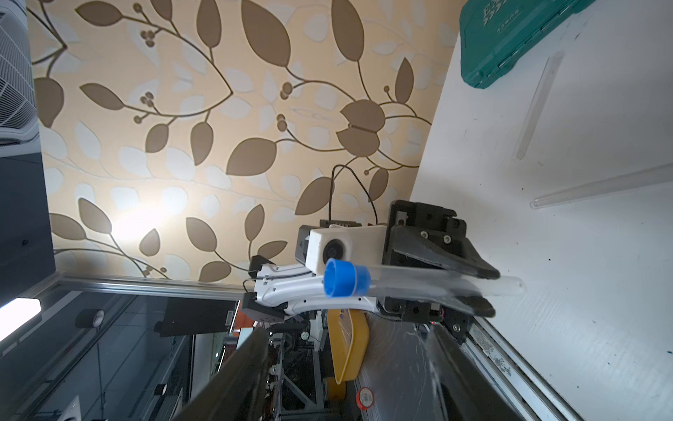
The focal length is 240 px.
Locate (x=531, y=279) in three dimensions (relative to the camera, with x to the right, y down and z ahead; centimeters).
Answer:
(27.7, 10.0, 34.4)

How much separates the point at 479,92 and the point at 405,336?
0.574 meters

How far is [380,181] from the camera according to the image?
29.69 inches

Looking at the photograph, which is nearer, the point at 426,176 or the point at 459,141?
the point at 459,141

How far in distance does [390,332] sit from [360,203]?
0.376 m

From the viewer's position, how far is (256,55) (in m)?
0.590

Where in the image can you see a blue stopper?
(342, 279)

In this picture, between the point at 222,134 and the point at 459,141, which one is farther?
the point at 222,134

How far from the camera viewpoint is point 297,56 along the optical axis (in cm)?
60.4

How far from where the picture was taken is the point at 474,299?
152mm

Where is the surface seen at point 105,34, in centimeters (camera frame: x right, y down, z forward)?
(-53.8, -36.3, 53.5)

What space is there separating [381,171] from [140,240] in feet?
2.466

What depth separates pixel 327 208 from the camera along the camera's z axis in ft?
2.484

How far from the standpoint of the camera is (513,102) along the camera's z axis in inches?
16.29

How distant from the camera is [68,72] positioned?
0.550 metres

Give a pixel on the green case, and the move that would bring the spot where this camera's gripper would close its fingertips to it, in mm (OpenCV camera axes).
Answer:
(508, 37), offset (272, -309, 290)

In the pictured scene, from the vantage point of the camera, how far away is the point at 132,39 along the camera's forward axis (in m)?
0.545

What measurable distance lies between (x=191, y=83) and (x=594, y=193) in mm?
799

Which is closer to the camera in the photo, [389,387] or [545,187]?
[545,187]
